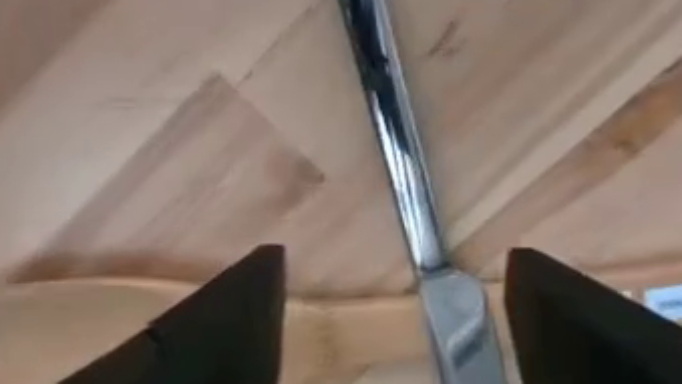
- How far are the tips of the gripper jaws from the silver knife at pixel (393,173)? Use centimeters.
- Close to 8.7 cm.
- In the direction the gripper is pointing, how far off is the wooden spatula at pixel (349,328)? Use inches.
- Looks like 3.2 in.
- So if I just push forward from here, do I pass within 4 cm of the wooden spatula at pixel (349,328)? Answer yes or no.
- No
